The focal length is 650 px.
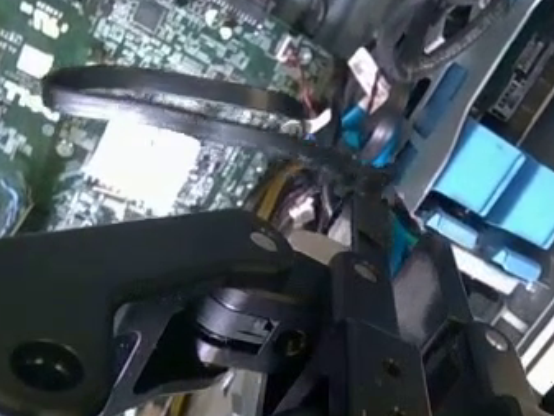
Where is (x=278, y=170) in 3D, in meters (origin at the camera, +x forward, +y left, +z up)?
(0.297, -0.001, 0.016)

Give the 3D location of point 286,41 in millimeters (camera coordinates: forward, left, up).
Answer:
(327, -6, 80)

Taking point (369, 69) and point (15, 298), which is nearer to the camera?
point (15, 298)

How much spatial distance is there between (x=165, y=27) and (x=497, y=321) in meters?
0.20

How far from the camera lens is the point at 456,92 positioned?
23.4 cm

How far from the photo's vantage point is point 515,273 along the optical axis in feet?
0.75

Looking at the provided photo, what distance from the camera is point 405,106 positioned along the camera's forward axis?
246 millimetres

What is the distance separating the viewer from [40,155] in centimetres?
34.5

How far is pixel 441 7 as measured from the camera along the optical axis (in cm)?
25.6

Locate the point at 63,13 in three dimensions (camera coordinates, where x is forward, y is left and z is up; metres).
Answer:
(0.322, 0.096, 0.087)

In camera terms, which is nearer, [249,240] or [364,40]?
[249,240]

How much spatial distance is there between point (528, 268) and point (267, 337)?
0.499 ft

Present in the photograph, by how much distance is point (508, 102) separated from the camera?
215mm

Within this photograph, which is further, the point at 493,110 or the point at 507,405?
the point at 493,110

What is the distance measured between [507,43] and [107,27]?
0.631ft

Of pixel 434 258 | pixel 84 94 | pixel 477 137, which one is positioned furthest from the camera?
pixel 477 137

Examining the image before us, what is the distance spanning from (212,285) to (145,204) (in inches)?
10.44

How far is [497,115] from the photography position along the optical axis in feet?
0.71

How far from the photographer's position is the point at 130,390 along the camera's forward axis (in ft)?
0.31

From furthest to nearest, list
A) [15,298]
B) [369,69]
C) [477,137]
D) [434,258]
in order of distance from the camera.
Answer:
[369,69] → [477,137] → [434,258] → [15,298]

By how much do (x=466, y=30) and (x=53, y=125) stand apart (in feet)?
0.68

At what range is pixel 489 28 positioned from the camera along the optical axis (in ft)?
0.75

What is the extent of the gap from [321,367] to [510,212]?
0.15m
